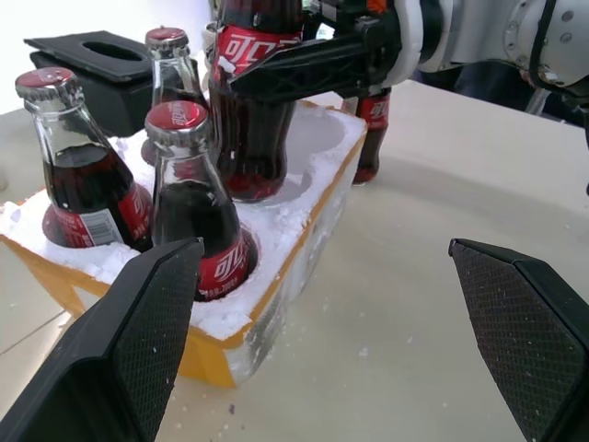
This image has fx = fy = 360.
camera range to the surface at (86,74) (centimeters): 45
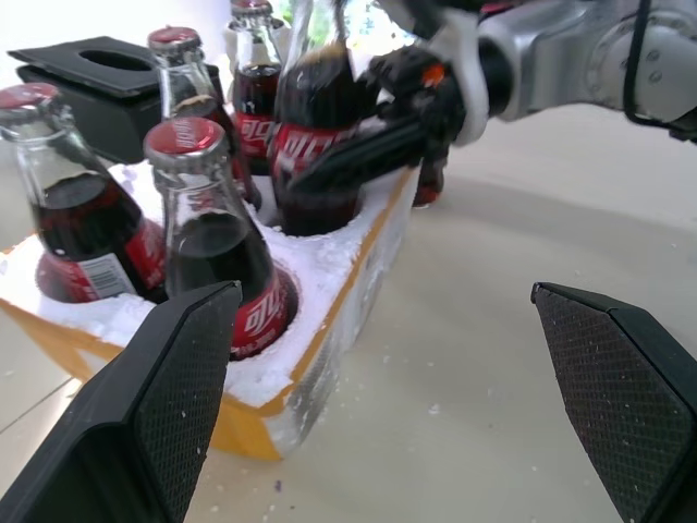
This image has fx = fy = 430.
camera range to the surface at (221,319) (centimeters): 9
